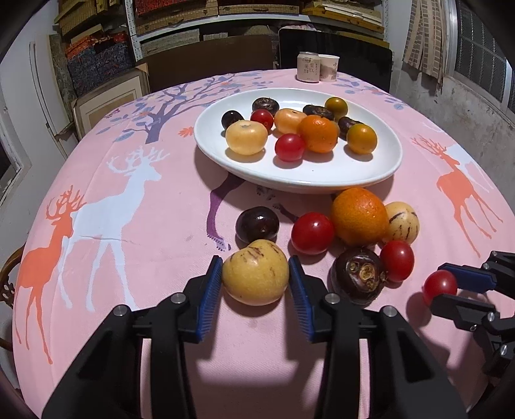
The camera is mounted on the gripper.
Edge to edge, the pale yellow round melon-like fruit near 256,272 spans 0.038 meters.
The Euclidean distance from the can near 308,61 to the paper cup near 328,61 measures 0.068 meters.
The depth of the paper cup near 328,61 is 0.410 meters.
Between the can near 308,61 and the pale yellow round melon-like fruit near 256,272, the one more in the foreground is the pale yellow round melon-like fruit.
